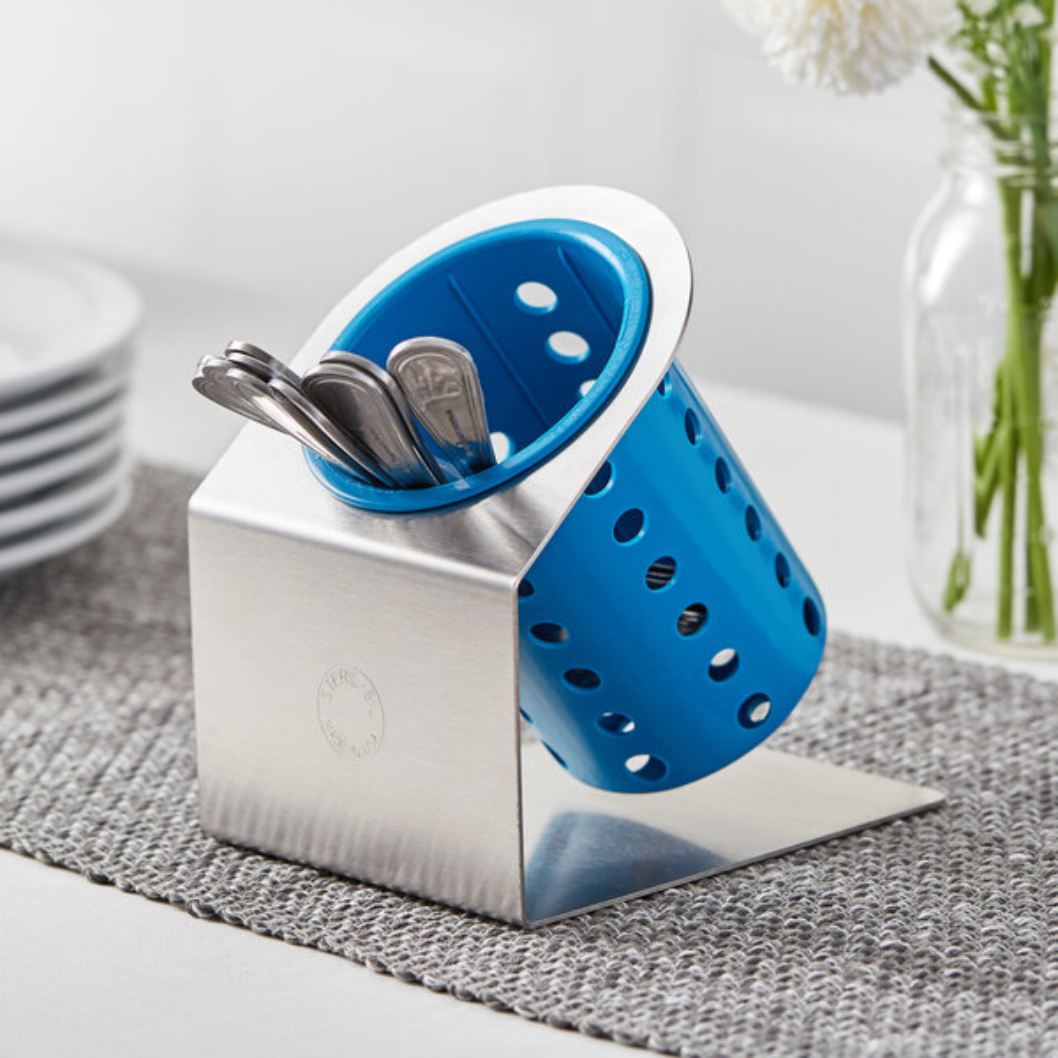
Give the depth of the blue perforated cylinder near 637,543 relative to the camera.
=> 0.840 metres
Depth reading at the spoon near 445,399?
=> 0.804 metres
What's the z-distance of the flatware organizer near 519,600 from the camera?
=> 0.840 metres
